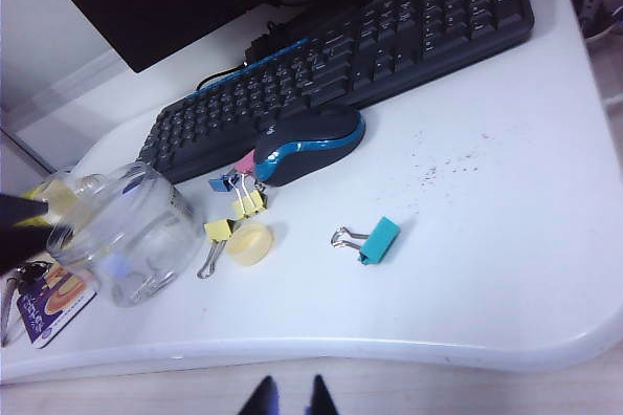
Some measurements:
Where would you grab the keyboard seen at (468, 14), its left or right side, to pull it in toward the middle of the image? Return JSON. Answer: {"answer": "left"}
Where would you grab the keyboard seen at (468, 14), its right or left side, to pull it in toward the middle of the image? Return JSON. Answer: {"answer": "left"}
